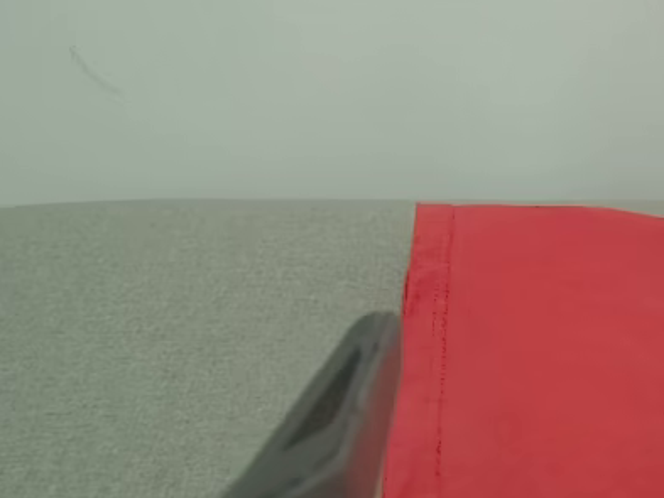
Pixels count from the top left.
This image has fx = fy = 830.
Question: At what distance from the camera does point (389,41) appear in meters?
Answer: 0.566 meters

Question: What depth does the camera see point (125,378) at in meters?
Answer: 0.335 meters

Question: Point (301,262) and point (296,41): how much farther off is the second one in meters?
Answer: 0.181 meters

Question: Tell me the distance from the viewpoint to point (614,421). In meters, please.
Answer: 0.276 meters

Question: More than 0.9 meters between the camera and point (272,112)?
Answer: no

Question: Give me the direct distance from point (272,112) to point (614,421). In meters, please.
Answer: 0.389 meters

